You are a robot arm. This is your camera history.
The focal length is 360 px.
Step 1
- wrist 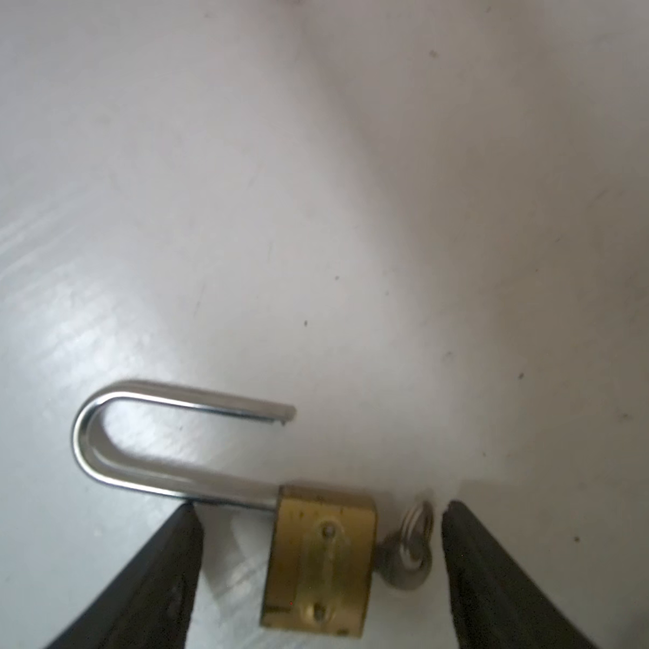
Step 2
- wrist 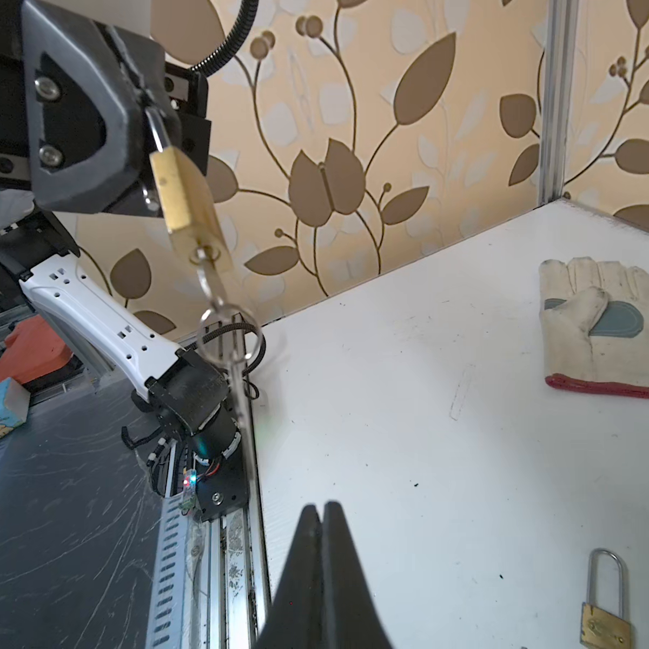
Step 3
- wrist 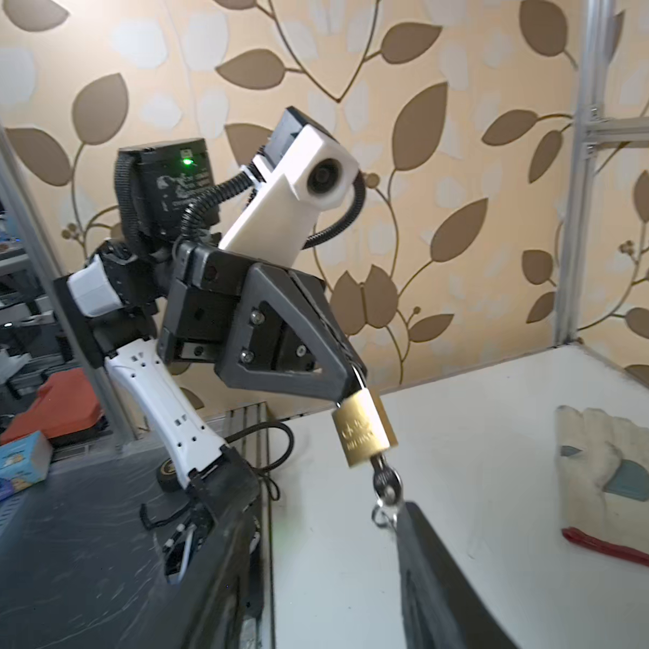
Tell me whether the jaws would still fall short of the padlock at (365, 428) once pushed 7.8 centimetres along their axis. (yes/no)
No

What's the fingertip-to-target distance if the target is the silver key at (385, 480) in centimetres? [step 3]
6.1

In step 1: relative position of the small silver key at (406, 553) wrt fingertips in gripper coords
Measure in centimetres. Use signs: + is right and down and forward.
2.4, 1.2, 0.0

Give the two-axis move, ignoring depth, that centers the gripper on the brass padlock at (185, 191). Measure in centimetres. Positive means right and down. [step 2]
-3.2, -7.3

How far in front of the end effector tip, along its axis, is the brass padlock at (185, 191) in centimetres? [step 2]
3.0

